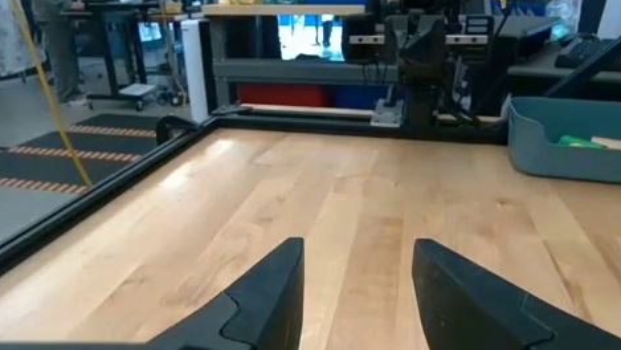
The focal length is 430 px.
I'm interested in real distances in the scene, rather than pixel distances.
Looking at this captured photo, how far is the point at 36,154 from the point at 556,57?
3.443 metres

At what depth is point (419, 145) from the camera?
70.3cm

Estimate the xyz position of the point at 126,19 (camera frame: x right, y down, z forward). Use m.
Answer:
(-1.783, -1.505, 4.222)

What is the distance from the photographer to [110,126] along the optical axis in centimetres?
388.4

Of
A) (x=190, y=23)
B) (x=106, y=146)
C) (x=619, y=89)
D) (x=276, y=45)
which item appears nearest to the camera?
(x=619, y=89)

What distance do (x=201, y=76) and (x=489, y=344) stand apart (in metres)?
2.776

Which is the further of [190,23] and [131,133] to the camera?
[131,133]

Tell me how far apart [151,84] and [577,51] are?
4592 mm

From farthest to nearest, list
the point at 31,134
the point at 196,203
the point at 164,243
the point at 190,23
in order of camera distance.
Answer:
the point at 31,134 → the point at 190,23 → the point at 196,203 → the point at 164,243

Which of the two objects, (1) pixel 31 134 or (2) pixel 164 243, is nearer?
(2) pixel 164 243

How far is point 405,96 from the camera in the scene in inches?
28.39

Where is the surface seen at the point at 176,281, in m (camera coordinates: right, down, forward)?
(-0.118, 0.094, 0.376)

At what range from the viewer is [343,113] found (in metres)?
0.836

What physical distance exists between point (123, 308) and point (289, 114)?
546 mm

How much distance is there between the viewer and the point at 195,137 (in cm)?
72.4

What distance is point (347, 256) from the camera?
0.408 metres

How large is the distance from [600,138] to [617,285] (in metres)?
0.361

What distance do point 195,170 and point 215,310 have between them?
1.851 feet

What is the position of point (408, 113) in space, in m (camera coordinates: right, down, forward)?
(0.165, -0.103, 0.724)

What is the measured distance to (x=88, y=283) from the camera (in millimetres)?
376

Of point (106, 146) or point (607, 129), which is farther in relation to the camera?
point (106, 146)

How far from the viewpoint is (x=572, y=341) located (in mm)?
57

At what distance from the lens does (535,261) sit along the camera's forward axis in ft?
1.291
